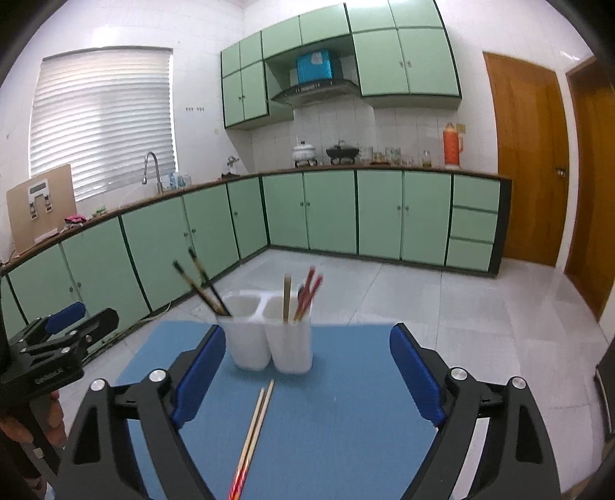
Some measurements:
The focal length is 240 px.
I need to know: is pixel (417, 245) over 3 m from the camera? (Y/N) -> N
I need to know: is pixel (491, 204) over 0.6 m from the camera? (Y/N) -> Y
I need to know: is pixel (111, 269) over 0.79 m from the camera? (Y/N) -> Y
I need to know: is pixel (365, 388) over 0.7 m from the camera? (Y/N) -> N
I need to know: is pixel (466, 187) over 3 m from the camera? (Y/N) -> N
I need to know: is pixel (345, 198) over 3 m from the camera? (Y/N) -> N
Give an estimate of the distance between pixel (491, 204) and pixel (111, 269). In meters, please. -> Estimated: 2.49 m.
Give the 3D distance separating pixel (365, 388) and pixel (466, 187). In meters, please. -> ~1.56 m
